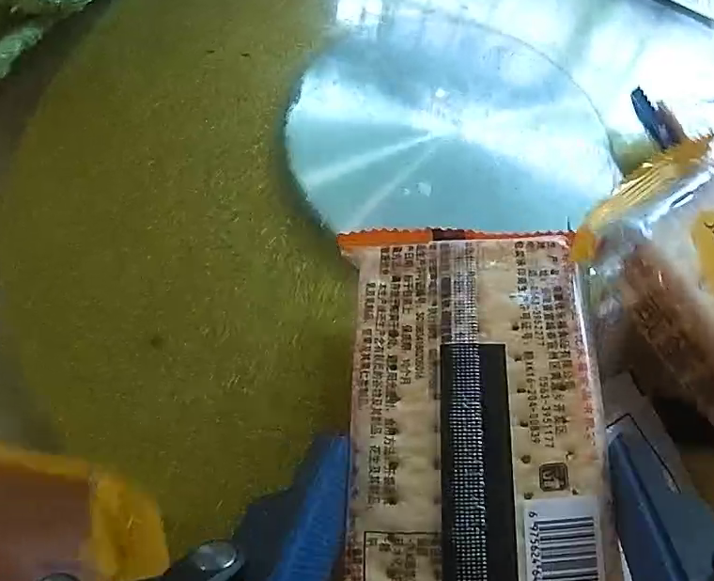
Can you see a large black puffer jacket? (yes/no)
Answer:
no
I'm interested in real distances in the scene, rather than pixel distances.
dist the spot at (99,39) to the spot at (179,533)?
Answer:
186 mm
Next: the spot at (143,119) or the spot at (629,349), which is closer to the camera?
Answer:
the spot at (629,349)
Which sits in front relative to the camera, the orange cracker pack seen at (478,411) or the spot at (85,209)?
Answer:
the orange cracker pack seen at (478,411)
